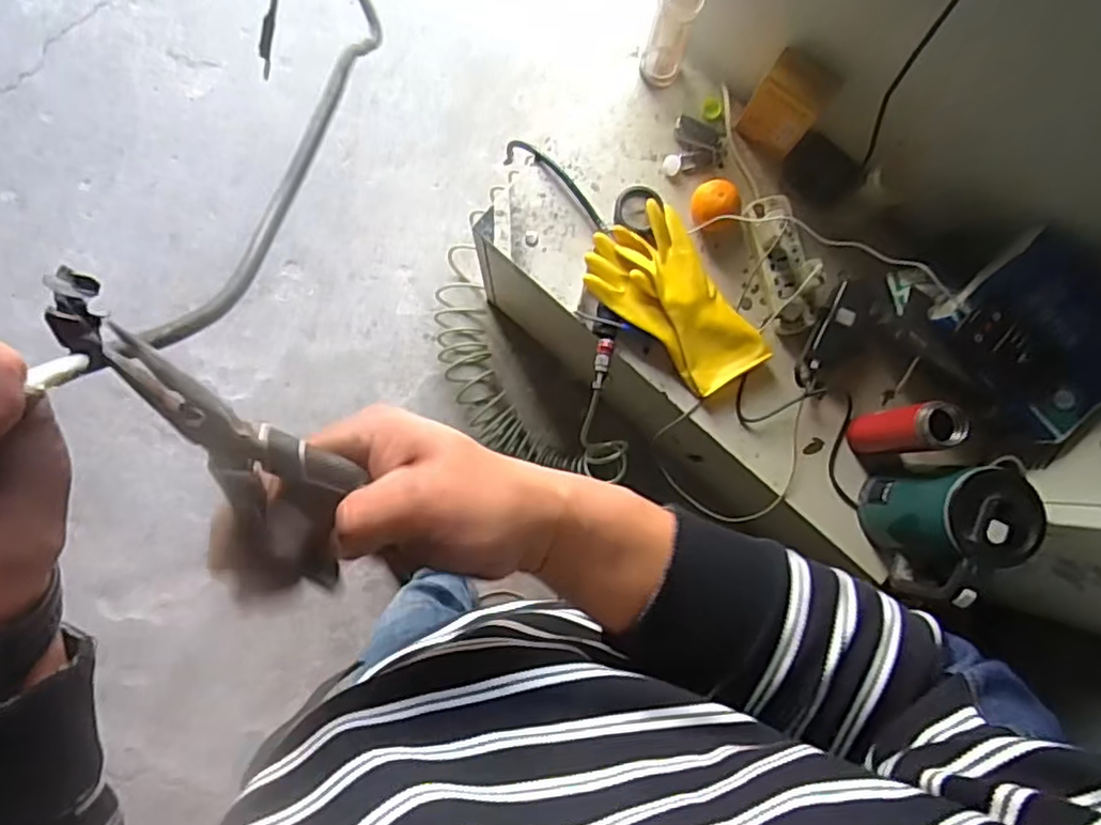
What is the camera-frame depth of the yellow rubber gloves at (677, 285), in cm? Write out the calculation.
Edges: (614, 225), (727, 385)
Physical size across the view ~ 26.0 cm
Size in pixels = sqrt((727 - 614)**2 + (385 - 225)**2) = 196 px
Focal length ~ 690 px
Depth = focal length * physical size / size in pixels = 690 * 26.0 / 196 = 91.5 cm
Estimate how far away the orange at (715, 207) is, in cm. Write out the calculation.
Edges: (716, 178), (715, 227)
Physical size across the view ~ 6.6 cm
Size in pixels = sqrt((716 - 715)**2 + (227 - 178)**2) = 49 px
Depth = focal length * physical size / size in pixels = 690 * 6.6 / 49 = 92.9 cm
